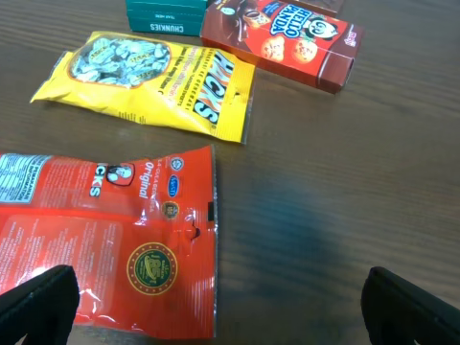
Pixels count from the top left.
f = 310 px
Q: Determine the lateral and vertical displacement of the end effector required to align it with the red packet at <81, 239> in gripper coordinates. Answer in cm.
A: Aligning the claw with the red packet at <81, 239> in the end effector's frame takes 7.1 cm to the left and 3.1 cm down.
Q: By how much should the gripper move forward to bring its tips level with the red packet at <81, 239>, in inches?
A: 2.4 in.
